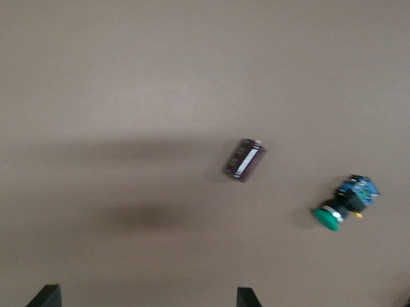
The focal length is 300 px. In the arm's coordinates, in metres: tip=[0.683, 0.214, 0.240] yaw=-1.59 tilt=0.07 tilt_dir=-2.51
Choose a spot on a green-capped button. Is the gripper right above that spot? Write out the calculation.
Green-capped button: pixel (343, 207)
Where the gripper would land: (153, 198)
Offset right in the picture ≈ 0.251 m
Offset up in the picture ≈ -0.014 m
Picture right, in the arm's axes = (cos(yaw), sin(yaw)) = (cos(-1.59), sin(-1.59)) = (-0.019, -1.000)
Picture up, in the arm's axes = (-sin(yaw), cos(yaw)) = (1.000, -0.019)
Move = offset right × picture right + offset up × picture up = 0.251 × (-0.019, -1.000) + (-0.014) × (1.000, -0.019) = (-0.019, -0.251) m
Goal = tip + move = (0.683, 0.214) + (-0.019, -0.251) = (0.664, -0.037) m
Distance to move = √((-0.019)² + (-0.251)²) = 0.252 m
Lined up (within 0.02 m)? 0.252 ≥ 0.02, so no
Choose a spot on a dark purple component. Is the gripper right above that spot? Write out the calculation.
Dark purple component: pixel (244, 160)
Where the gripper would land: (153, 198)
Offset right in the picture ≈ 0.114 m
Offset up in the picture ≈ 0.051 m
Picture right, in the arm's axes = (cos(yaw), sin(yaw)) = (cos(-1.59), sin(-1.59)) = (-0.019, -1.000)
Picture up, in the arm's axes = (-sin(yaw), cos(yaw)) = (1.000, -0.019)
Move = offset right × picture right + offset up × picture up = 0.114 × (-0.019, -1.000) + 0.051 × (1.000, -0.019) = (0.049, -0.115) m
Goal = tip + move = (0.683, 0.214) + (0.049, -0.115) = (0.732, 0.099) m
Distance to move = √(0.049² + (-0.115)²) = 0.125 m
Lined up (within 0.02 m)? 0.125 ≥ 0.02, so no
